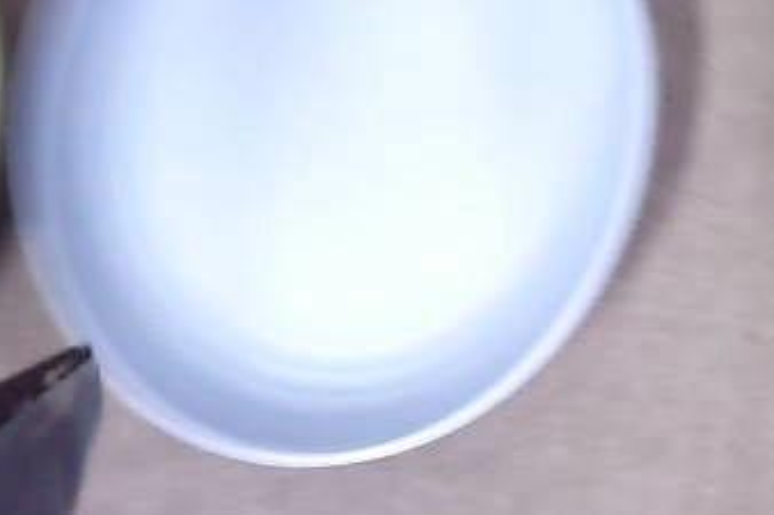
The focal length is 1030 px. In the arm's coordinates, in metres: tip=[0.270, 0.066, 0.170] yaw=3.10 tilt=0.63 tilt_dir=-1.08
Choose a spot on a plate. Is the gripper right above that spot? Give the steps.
Plate: pixel (333, 122)
Spot straight below the gripper: (672, 361)
Error right in the image ≈ -0.105 m
Error up in the image ≈ 0.072 m
Image right, in the arm's axes = (cos(yaw), sin(yaw)) = (cos(3.10), sin(3.10)) = (-0.999, 0.042)
Image up, in the arm's axes = (-sin(yaw), cos(yaw)) = (-0.042, -0.999)
Move = error right × image right + error up × image up = -0.105 × (-0.999, 0.042) + 0.072 × (-0.042, -0.999) = (0.102, -0.076) m
Target = tip + move = (0.270, 0.066) + (0.102, -0.076) = (0.372, -0.010) m
Distance to move = √(0.102² + (-0.076)²) = 0.127 m
Lined up (within 0.02 m)? 0.127 ≥ 0.02, so no
